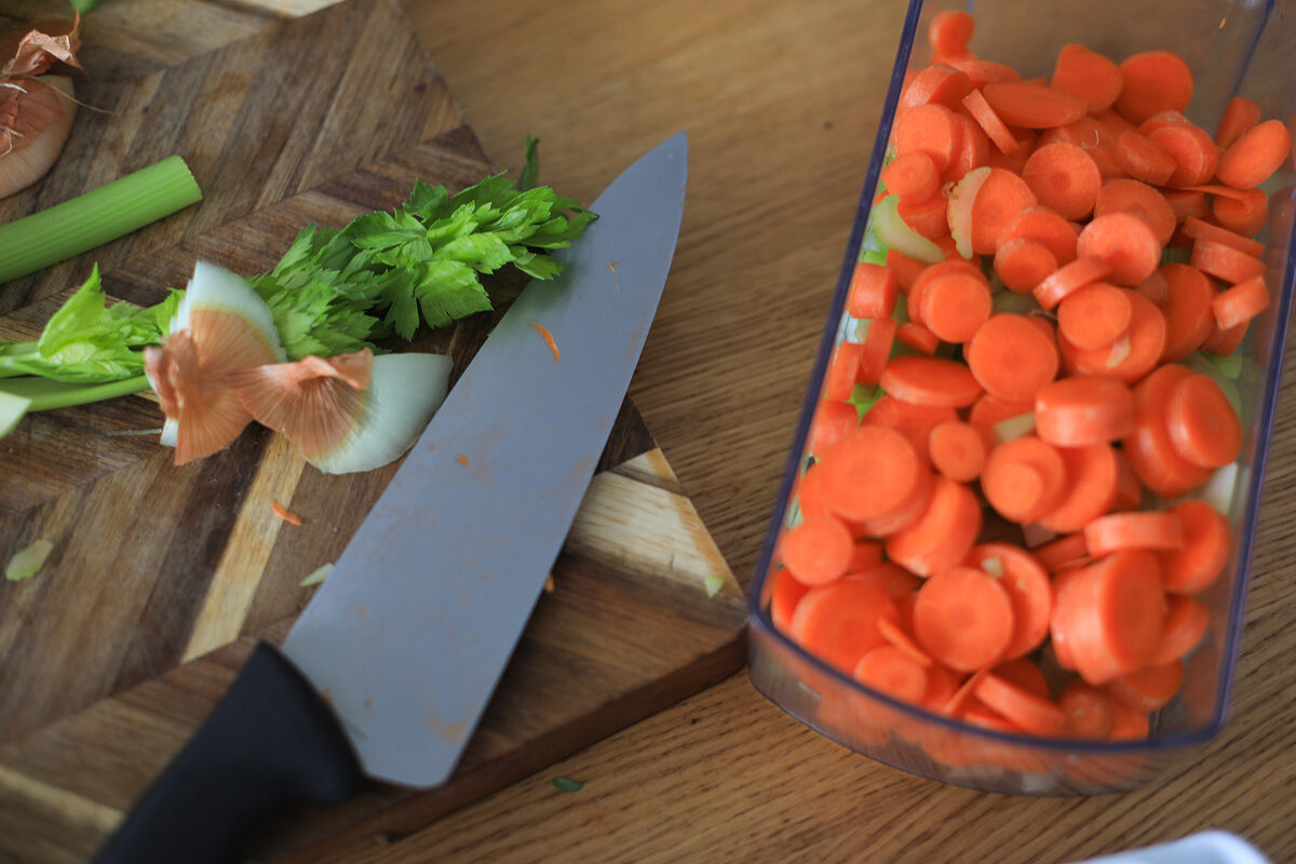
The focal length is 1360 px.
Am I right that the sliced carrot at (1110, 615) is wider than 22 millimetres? yes
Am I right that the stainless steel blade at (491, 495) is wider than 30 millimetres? yes
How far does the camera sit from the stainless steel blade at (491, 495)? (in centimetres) about 38.5 centimetres
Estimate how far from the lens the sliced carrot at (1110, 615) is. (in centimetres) about 33.1 centimetres
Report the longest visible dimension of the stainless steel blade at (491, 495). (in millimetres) about 195 millimetres
